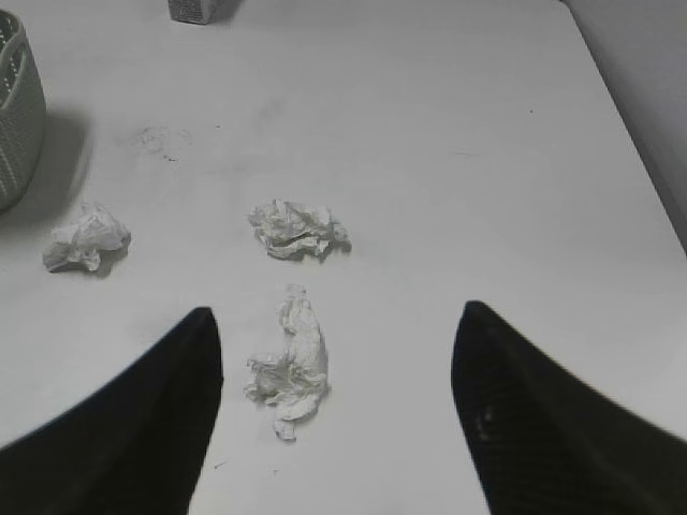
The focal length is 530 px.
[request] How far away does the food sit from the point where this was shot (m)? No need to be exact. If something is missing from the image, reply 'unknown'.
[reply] unknown
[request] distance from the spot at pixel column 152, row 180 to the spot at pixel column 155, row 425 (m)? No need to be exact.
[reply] Roughly 0.35 m
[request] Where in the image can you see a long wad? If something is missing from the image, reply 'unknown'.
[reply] column 289, row 364
